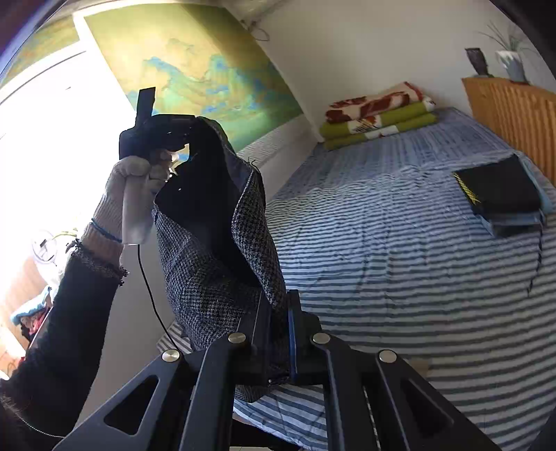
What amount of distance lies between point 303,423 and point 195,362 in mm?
326

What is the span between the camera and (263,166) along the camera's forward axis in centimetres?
123.3

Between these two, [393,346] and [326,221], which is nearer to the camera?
[393,346]

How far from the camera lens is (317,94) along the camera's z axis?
5.047 ft

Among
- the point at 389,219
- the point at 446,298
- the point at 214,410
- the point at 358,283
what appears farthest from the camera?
the point at 389,219

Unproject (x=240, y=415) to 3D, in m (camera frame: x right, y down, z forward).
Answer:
(-0.073, 0.346, 0.319)

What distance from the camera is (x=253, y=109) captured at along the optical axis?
46.99 inches

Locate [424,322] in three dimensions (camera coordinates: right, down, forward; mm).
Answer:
(247, 137, 279)

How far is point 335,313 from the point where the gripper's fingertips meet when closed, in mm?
329

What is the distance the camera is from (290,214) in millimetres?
919

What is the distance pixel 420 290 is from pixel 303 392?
28.4 centimetres

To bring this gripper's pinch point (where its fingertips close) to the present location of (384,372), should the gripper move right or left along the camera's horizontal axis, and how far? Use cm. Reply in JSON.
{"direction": "right", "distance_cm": 3.4}

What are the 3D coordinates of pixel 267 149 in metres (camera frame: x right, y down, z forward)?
(-0.057, -0.578, 1.259)

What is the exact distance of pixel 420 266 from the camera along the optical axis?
36.6 centimetres

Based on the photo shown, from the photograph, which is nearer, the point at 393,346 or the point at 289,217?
the point at 393,346

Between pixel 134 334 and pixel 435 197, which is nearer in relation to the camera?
pixel 435 197

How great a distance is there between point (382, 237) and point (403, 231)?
58 millimetres

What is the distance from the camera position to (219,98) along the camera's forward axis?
0.99m

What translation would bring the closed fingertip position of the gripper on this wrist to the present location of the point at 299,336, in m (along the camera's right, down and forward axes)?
(0.008, 0.001, -0.050)

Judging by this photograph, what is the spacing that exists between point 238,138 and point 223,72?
1.705ft

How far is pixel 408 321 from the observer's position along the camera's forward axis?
0.989 feet

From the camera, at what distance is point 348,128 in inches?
49.80

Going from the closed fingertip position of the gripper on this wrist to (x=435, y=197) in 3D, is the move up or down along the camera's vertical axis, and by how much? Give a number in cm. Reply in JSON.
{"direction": "up", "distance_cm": 16.1}

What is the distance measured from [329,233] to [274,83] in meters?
1.44

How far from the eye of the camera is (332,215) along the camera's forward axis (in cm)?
72.2

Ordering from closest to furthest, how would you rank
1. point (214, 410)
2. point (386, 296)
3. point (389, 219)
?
1. point (214, 410)
2. point (386, 296)
3. point (389, 219)

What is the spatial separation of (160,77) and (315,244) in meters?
1.09
